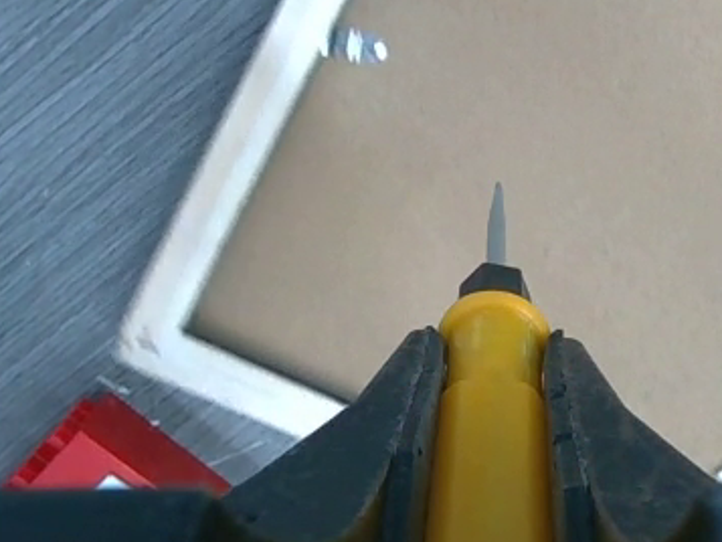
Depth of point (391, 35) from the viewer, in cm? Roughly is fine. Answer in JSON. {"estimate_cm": 26}
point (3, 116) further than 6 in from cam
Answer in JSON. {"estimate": true}
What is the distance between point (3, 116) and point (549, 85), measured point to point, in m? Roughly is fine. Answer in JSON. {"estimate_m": 0.16}
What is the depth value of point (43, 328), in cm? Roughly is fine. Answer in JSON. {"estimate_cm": 29}
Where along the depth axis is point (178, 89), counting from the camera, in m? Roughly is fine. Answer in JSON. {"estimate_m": 0.27}
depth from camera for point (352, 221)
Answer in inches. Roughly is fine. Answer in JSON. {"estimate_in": 11}
